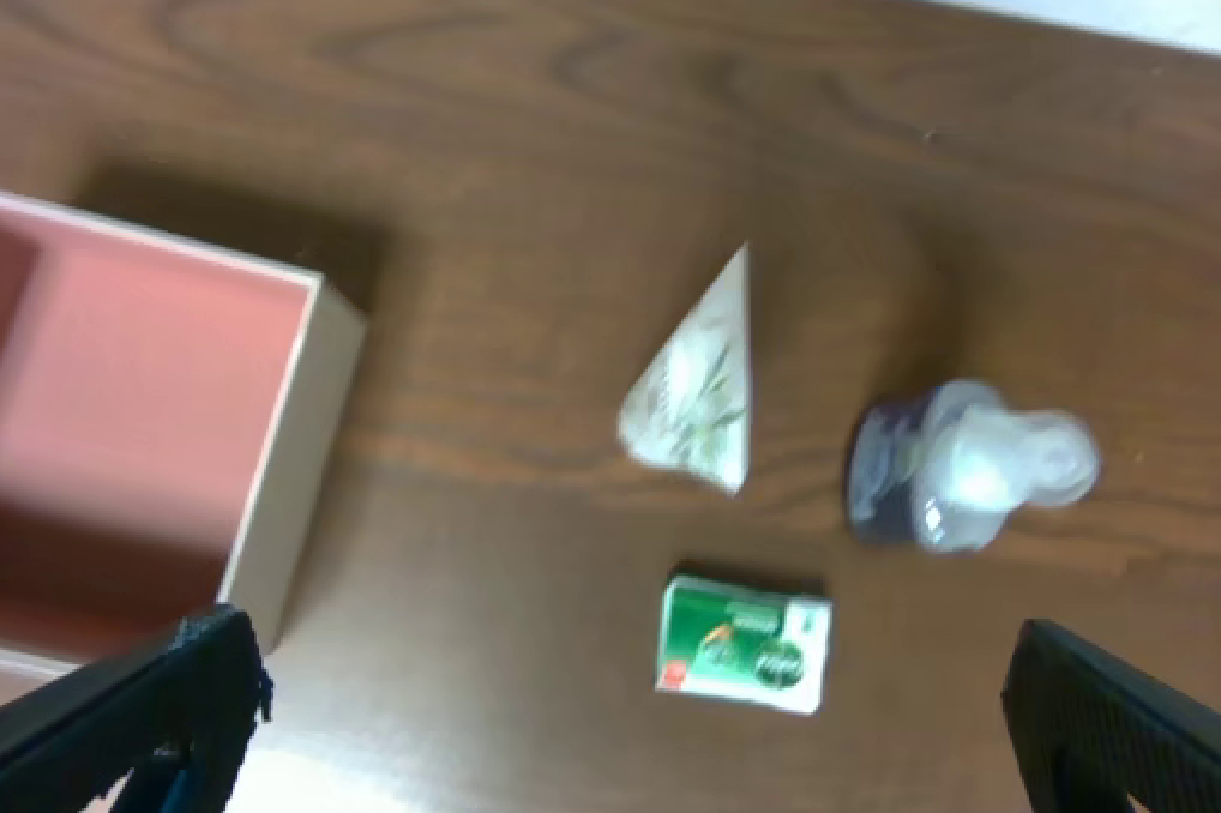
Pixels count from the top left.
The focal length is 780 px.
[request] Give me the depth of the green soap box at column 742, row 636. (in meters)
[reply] From the viewpoint of this photo, the green soap box at column 742, row 636 is 0.406 m away.
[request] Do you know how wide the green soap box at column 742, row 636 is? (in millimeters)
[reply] The span of the green soap box at column 742, row 636 from edge to edge is 55 mm.
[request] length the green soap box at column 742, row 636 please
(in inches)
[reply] The longest visible dimension of the green soap box at column 742, row 636 is 3.4 in.
